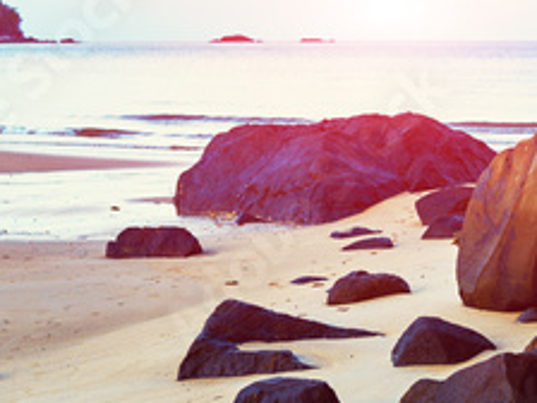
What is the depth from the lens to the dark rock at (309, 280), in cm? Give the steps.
Edges: (290, 281), (327, 277)
True span across the view ~ 36.3 cm
Span in the image = sqrt((327 - 290)**2 + (281 - 277)**2) = 37 px
Focal length ~ 1050 px
Distance = focal length * true span / span in the image = 1050 * 36.3 / 37 = 1030.1 cm
